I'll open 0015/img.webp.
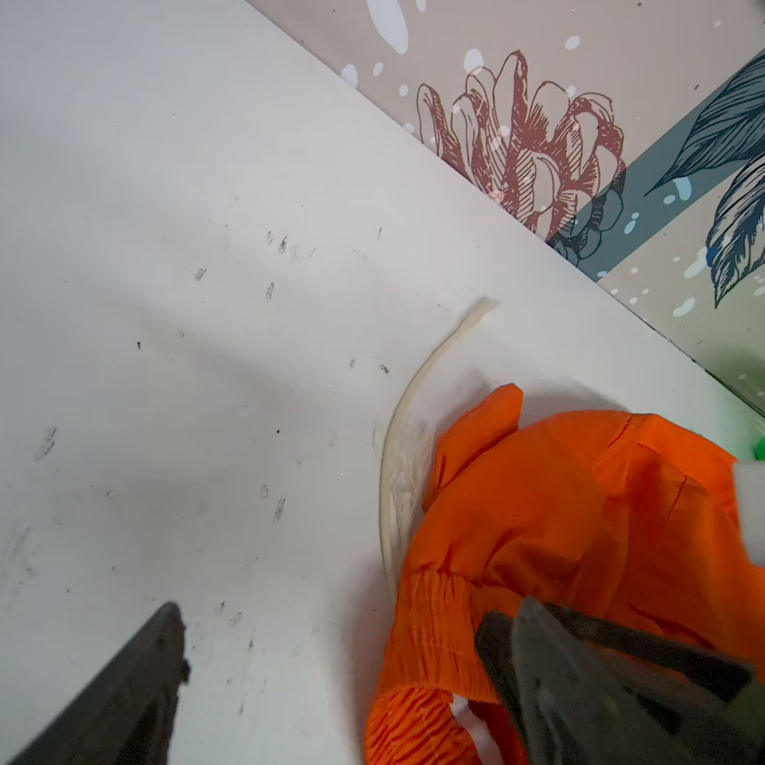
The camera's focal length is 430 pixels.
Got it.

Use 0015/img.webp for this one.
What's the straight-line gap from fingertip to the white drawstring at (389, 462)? 155 millimetres
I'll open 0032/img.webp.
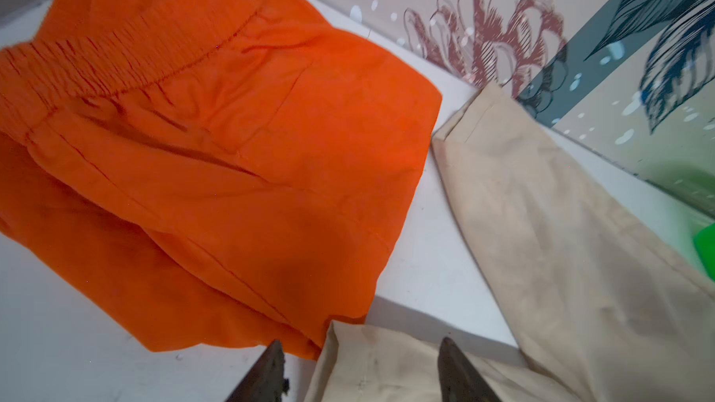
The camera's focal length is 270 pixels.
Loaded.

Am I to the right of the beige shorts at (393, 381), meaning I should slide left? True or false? False
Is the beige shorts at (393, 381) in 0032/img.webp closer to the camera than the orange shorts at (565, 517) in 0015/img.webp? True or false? True
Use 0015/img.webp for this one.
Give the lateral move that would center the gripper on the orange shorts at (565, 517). 121 millimetres right
